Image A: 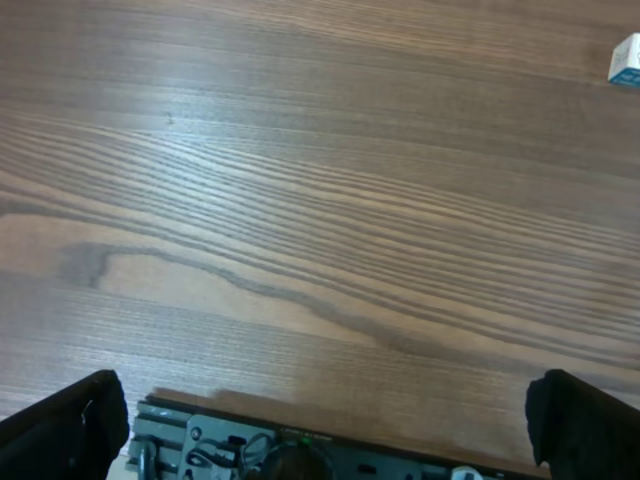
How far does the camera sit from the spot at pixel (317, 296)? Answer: 15.2 inches
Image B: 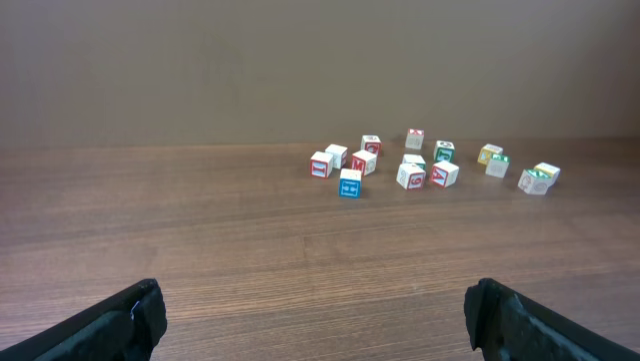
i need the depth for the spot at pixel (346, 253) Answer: 14.6 inches
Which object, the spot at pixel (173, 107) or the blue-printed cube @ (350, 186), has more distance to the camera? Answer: the spot at pixel (173, 107)
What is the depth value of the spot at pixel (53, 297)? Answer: 11.6 inches
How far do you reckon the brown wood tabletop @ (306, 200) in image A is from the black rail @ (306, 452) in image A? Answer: 8.3 inches
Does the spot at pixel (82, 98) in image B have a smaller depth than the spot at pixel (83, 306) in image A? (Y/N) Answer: N
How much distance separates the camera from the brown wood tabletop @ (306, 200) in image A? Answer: 15.5 inches
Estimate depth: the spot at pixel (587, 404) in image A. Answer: 3.1 inches
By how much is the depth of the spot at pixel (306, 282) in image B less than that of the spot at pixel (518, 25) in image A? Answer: 2.3 inches
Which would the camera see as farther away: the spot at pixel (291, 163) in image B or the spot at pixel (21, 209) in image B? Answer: the spot at pixel (291, 163) in image B
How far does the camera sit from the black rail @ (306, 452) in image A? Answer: 13.7 inches
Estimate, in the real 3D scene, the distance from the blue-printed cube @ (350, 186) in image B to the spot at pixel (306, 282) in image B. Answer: 6.8 inches
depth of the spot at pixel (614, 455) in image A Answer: 2.8 inches
